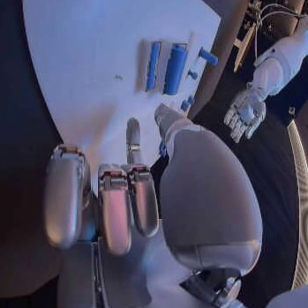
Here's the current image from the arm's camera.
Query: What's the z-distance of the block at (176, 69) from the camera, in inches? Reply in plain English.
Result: The z-distance from the camera to the block at (176, 69) is 6.2 in.
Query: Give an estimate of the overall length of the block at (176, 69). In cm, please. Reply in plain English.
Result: A ruler laid along the block at (176, 69) would read about 6.6 cm.
